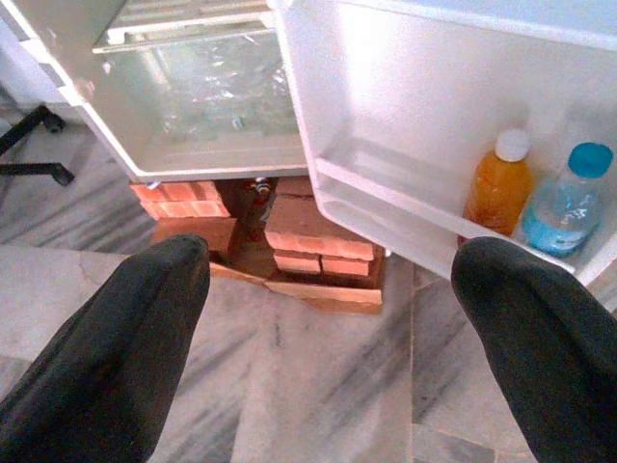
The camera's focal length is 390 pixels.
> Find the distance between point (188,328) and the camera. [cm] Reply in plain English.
Point (188,328) sits 8.9 cm from the camera.
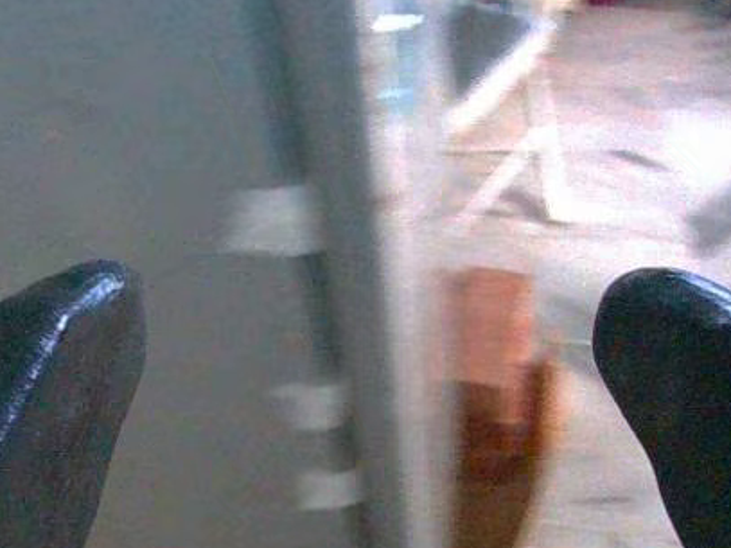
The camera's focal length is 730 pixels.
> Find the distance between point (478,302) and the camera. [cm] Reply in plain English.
Point (478,302) sits 97.5 cm from the camera.
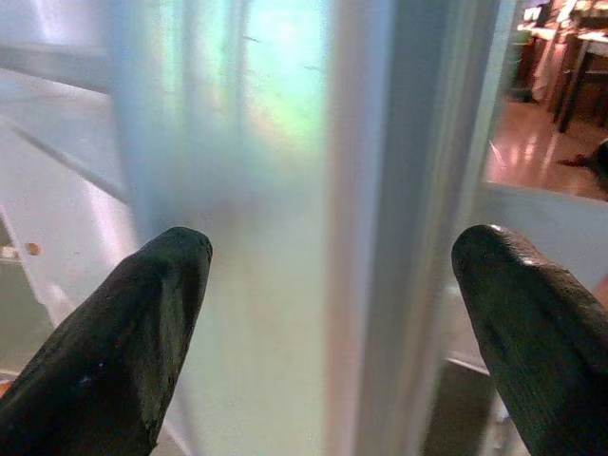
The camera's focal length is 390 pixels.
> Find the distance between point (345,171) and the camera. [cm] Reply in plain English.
Point (345,171) sits 12.0 cm from the camera.
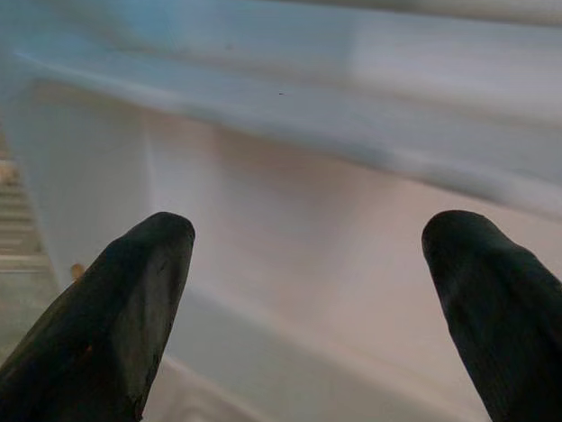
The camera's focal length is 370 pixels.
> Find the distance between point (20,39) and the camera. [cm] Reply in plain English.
Point (20,39) sits 15.5 cm from the camera.
